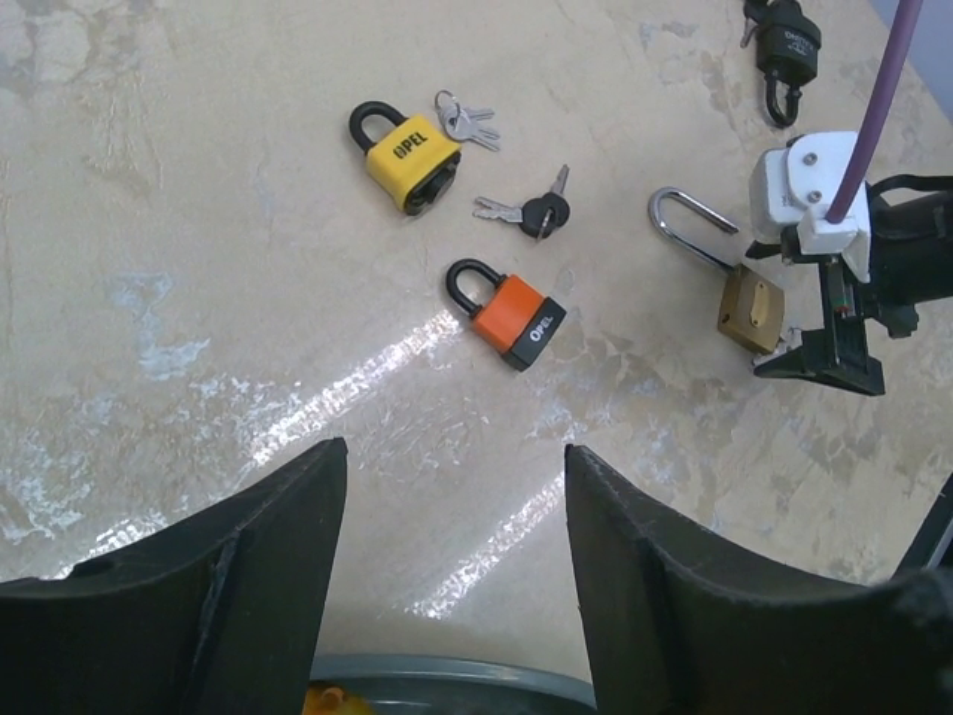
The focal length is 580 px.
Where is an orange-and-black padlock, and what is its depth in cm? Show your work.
Position in the image: (517, 321)
Opposite edges: (447, 276), (547, 343)
Span in the image = √((547 - 447)² + (343 - 276)²) = 120 px
Physical span ≈ 7.1 cm
Distance from the camera = focal length × physical span / span in the image = 580 × 7.1 / 120 = 34.3 cm
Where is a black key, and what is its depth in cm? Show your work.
Position in the image: (551, 204)
Opposite edges: (535, 198), (551, 231)
Span in the image = √((551 - 535)² + (231 - 198)²) = 37 px
Physical span ≈ 2.4 cm
Distance from the camera = focal length × physical span / span in the image = 580 × 2.4 / 37 = 37.6 cm
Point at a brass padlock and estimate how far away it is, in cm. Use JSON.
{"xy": [752, 301], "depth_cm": 41.9}
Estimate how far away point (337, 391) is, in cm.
31.2
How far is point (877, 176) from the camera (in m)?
0.55
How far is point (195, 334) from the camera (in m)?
0.29
